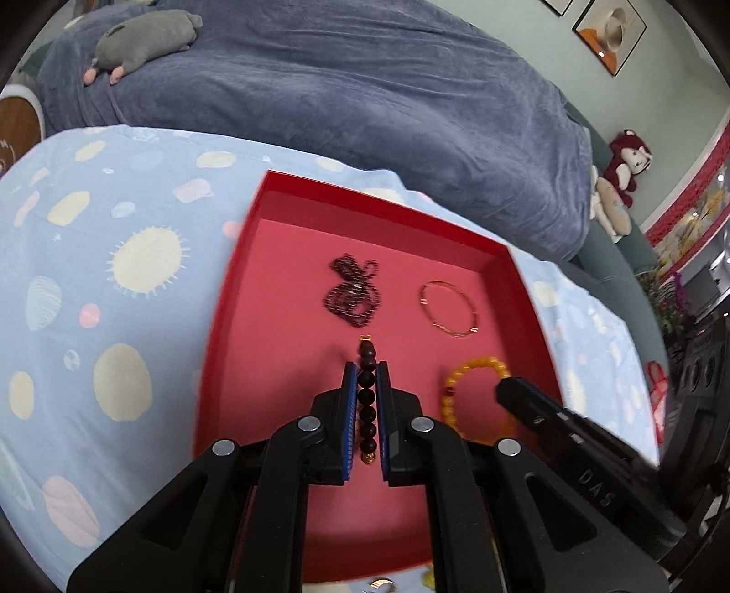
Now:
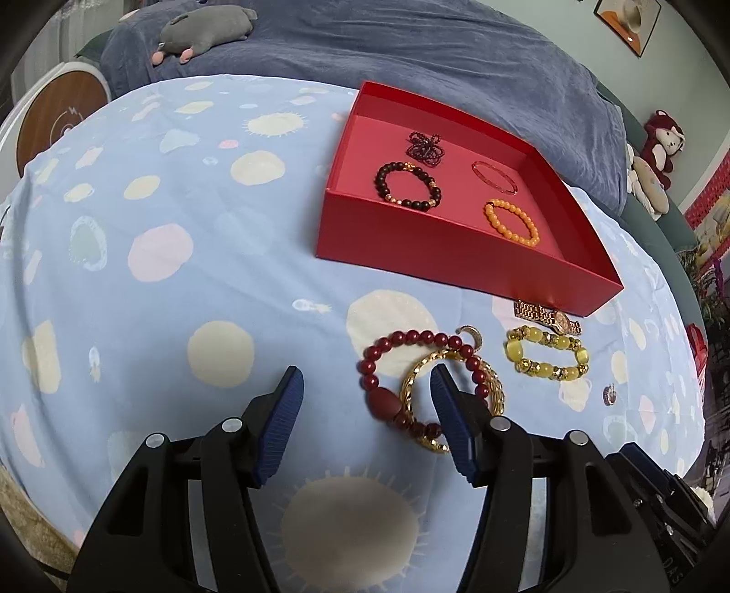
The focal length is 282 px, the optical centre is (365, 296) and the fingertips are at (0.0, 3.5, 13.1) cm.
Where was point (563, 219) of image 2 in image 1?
[526, 362]
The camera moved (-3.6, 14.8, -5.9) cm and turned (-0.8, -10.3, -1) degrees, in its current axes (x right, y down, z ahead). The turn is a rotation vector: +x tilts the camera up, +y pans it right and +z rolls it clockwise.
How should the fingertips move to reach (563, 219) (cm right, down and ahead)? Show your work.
Match in image 1: (526, 362)
Lens distortion: too large to triangulate
Estimated depth: about 23.9 cm
Right of the camera: about 21.3 cm
Down from the camera: about -8.3 cm
Offset = (right, down, depth) - fingertips = (21.3, -8.3, 23.9) - (0.0, 3.5, 13.1) = (21.3, -11.8, 10.8) cm
If I closed now, would that point be between the fingertips? no
